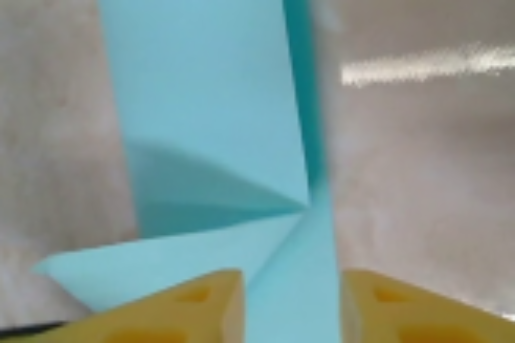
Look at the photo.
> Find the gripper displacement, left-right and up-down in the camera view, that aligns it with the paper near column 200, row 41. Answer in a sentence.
The move is 2.9 cm left and 1.7 cm up.
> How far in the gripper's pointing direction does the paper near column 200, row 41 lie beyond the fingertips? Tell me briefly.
Roughly 8.7 cm.
